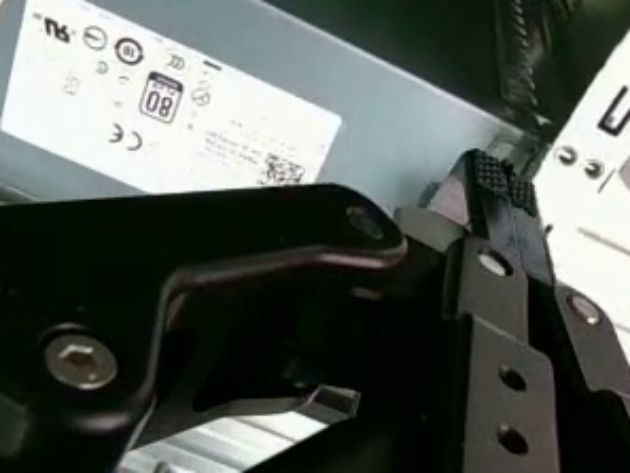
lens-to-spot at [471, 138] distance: 204 millimeters
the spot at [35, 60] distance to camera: 213 millimeters
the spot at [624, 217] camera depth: 382 millimeters
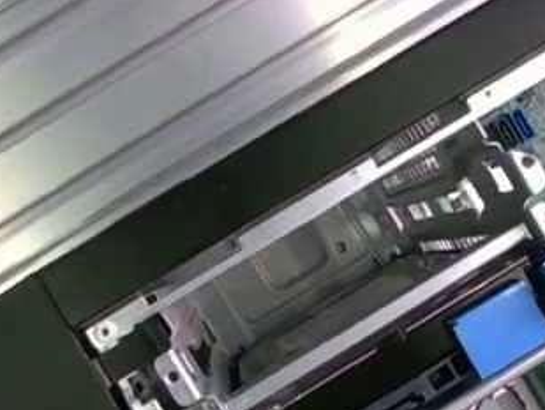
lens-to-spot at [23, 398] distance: 186 millimeters
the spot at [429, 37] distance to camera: 200 millimeters
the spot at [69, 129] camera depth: 365 millimeters
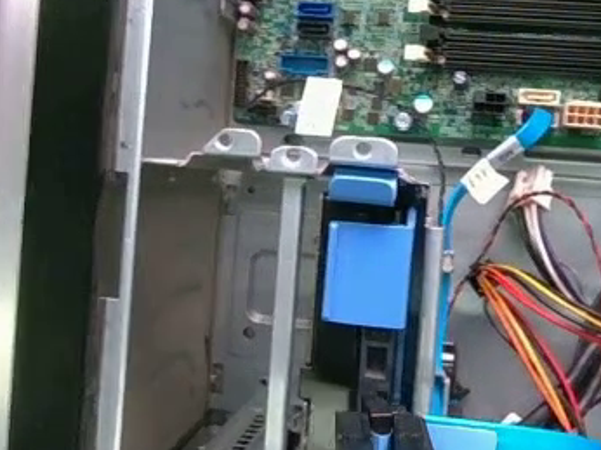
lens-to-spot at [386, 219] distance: 176 millimeters
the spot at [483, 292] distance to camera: 278 millimeters
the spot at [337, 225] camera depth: 174 millimeters
